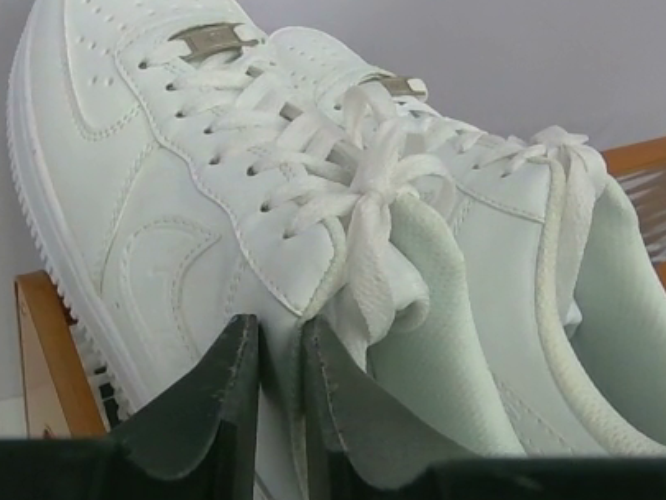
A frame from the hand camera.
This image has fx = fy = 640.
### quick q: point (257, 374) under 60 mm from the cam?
No.

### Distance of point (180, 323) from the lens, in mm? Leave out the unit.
169

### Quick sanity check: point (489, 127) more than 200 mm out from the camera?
Yes.

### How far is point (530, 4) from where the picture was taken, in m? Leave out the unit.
0.400

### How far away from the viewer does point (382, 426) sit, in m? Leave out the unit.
0.084

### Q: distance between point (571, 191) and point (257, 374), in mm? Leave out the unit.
108

